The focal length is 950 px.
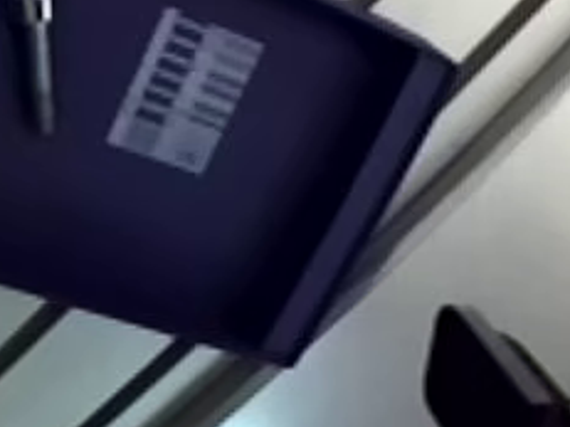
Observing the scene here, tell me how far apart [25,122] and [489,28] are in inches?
6.69

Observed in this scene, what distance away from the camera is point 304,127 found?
32.9 cm

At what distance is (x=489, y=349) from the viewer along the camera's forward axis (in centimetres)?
15.9

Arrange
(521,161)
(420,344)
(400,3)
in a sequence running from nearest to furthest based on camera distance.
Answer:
(400,3)
(521,161)
(420,344)

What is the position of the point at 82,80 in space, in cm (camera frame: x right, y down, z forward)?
(-6.5, -4.3, 29.9)

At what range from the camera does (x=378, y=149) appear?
0.316 meters

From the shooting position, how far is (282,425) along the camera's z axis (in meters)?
0.380

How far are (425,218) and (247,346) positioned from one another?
8.3 cm

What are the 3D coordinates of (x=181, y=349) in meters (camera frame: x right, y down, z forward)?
(-0.040, 0.053, 0.370)

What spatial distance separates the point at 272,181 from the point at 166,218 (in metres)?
0.040

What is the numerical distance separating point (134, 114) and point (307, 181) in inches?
2.69

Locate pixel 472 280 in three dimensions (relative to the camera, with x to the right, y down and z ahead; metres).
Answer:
(0.075, 0.026, 0.372)

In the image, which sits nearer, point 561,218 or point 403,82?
point 403,82

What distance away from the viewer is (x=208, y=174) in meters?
0.326

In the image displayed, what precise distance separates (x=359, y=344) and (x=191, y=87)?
4.96 inches

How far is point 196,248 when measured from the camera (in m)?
0.338

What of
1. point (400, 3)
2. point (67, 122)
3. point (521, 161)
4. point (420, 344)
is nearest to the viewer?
point (67, 122)

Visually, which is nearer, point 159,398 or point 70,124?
point 70,124

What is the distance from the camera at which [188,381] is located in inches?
14.76

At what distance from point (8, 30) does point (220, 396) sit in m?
0.169

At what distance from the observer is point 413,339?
0.378 m

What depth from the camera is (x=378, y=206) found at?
1.065ft

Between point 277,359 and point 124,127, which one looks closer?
point 124,127
